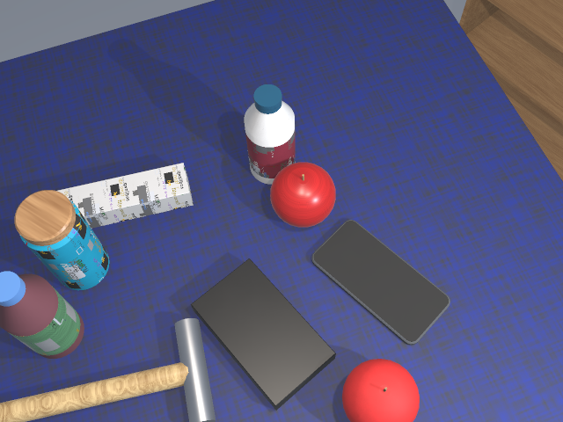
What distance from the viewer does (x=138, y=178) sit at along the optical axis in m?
0.779

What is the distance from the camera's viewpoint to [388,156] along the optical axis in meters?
0.824

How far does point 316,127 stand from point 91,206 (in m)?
0.299

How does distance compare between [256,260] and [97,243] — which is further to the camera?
[256,260]

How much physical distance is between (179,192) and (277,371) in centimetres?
23.9

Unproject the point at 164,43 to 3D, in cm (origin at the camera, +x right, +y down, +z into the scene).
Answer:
(-16.6, -23.6, 91.6)

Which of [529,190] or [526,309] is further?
[529,190]

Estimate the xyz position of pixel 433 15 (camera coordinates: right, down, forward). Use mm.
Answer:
(217, -280, 928)

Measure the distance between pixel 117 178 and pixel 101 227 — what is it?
0.206 ft

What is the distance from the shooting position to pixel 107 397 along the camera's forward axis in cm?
67.5

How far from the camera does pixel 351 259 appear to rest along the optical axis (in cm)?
75.2

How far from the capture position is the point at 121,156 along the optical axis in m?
0.833

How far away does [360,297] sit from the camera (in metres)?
0.731

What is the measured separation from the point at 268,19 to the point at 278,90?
27.6 cm

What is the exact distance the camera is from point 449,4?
205.0 cm

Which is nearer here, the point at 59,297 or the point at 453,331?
the point at 59,297

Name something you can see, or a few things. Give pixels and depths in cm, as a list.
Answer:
- jar (62, 239): 64.1 cm
- box (263, 333): 69.9 cm

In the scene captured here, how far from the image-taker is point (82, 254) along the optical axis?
2.239 ft
